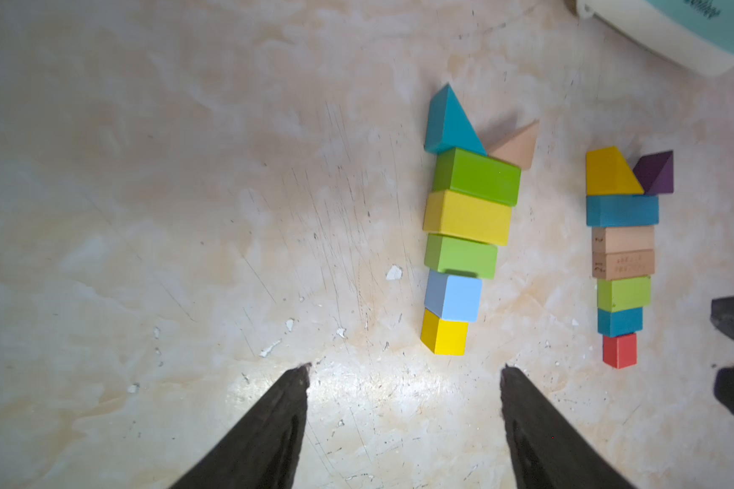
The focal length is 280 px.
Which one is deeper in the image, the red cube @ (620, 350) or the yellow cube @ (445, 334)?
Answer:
The red cube, it's more distant.
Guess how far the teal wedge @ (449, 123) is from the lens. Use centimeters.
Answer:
About 19.9 cm from the camera.
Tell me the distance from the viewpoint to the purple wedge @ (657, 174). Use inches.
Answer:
It's roughly 11.1 in from the lens.
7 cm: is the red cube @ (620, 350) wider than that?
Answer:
Nope.
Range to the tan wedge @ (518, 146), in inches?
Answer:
It's roughly 8.7 in from the lens.
